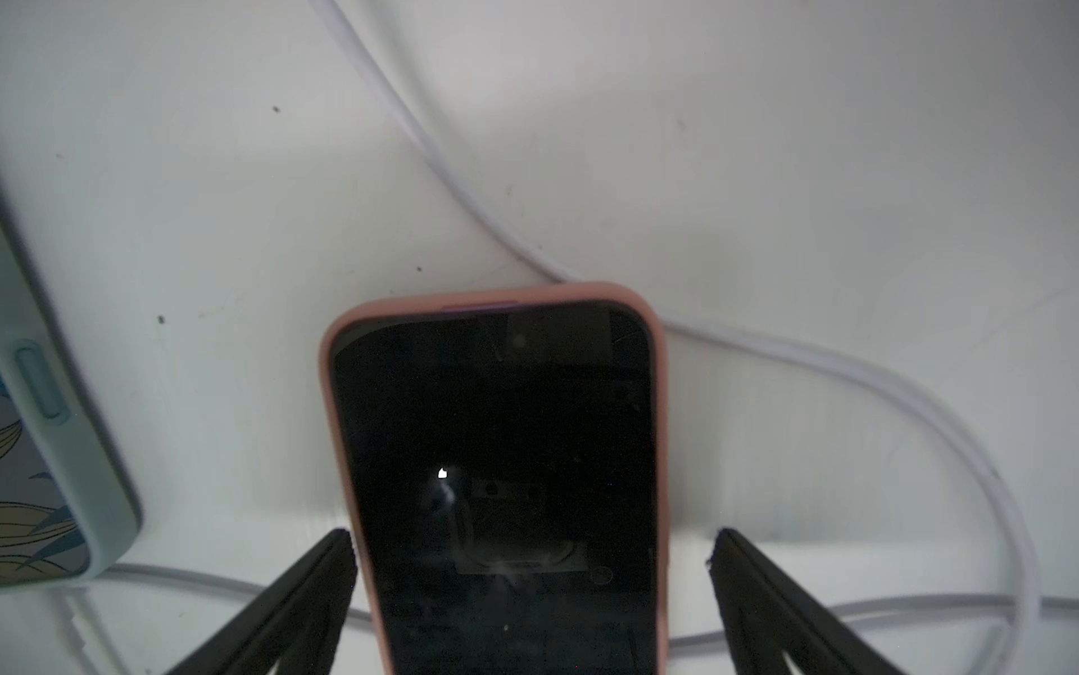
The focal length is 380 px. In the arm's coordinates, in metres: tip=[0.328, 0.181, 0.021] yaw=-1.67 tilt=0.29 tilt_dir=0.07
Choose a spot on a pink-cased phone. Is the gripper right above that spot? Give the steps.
Pink-cased phone: at (496, 456)
Where the gripper would land: (533, 548)
Error right in the image ≈ -0.008 m
Error up in the image ≈ 0.025 m
Image right, in the arm's axes = (cos(yaw), sin(yaw)) = (cos(-1.67), sin(-1.67)) = (-0.099, -0.995)
Image up, in the arm's axes = (-sin(yaw), cos(yaw)) = (0.995, -0.099)
Move = error right × image right + error up × image up = -0.008 × (-0.099, -0.995) + 0.025 × (0.995, -0.099) = (0.026, 0.005) m
Target = tip + move = (0.328, 0.181) + (0.026, 0.005) = (0.354, 0.186) m
Length of the move = √(0.026² + 0.005²) = 0.026 m
Lined up (within 0.02 m)? 0.026 ≥ 0.02, so no
